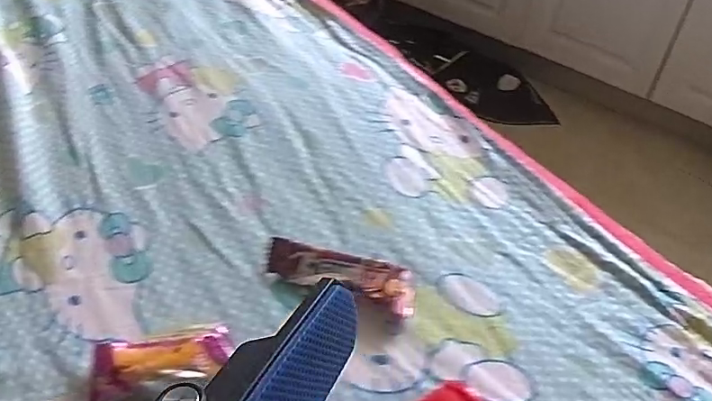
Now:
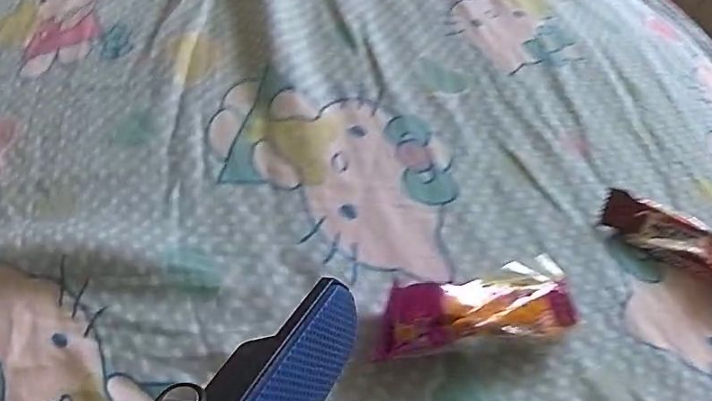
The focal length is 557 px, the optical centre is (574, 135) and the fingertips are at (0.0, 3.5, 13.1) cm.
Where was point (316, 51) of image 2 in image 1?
[52, 174]
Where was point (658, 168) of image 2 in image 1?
[327, 208]
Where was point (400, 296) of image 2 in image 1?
[96, 358]
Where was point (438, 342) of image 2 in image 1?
[124, 388]
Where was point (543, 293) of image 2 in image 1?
[197, 339]
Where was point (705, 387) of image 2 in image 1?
out of view
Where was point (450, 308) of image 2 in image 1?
[119, 360]
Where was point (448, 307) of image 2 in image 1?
[118, 360]
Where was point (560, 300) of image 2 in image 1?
[214, 344]
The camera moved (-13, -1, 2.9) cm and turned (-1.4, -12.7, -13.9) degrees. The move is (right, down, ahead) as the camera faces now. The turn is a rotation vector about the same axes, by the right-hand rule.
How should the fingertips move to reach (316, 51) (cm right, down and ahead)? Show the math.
Match in image 1: (52, 174)
Lens distortion: too large to triangulate
Estimated depth ≈ 27.1 cm
Right of the camera ≈ -13.7 cm
Down from the camera ≈ -4.4 cm
Offset = (right, down, depth) - fingertips = (-13.7, -4.4, 27.1) - (0.0, 3.5, 13.1) = (-13.7, -7.9, 14.0) cm
Would closing now pinch that exact spot? no
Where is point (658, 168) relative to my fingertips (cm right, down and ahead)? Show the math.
Match in image 1: (327, 208)
Lens distortion: too large to triangulate
Estimated depth ≈ 31.1 cm
Right of the camera = (x - centre x) · depth / focal length = (658 - 574) · 31.1 / 557 = 4.7 cm
Down from the camera = (y - centre y) · depth / focal length = (168 - 135) · 31.1 / 557 = 1.8 cm
Offset = (right, down, depth) - fingertips = (4.7, 1.8, 31.1) - (0.0, 3.5, 13.1) = (4.7, -1.7, 18.0) cm
Would closing now pinch that exact spot? no
